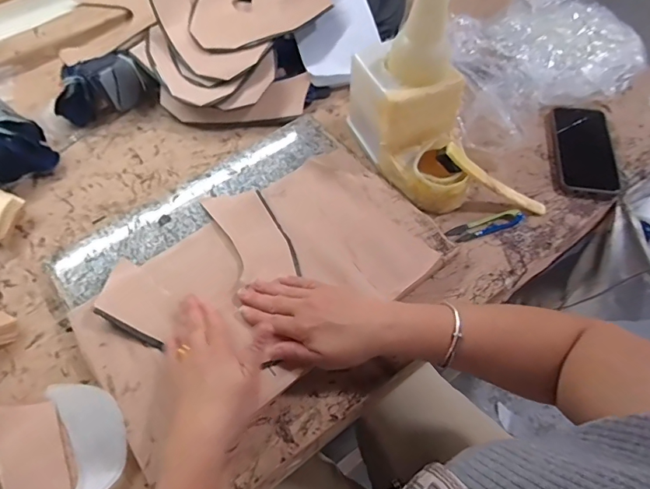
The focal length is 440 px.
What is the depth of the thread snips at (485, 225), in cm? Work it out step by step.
Edges: (447, 238), (524, 213)
True size ≈ 10.2 cm
Size in pixels = sqrt((524 - 447)^2 + (238 - 213)^2) = 81 px
Distance from the camera = focal length * true size / size in pixels = 440 * 10.2 / 81 = 55.4 cm
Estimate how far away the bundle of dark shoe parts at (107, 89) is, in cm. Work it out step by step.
Edges: (54, 112), (153, 76)
True size ≈ 15.9 cm
Size in pixels = sqrt((153 - 54)^2 + (112 - 76)^2) = 105 px
Distance from the camera = focal length * true size / size in pixels = 440 * 15.9 / 105 = 66.6 cm
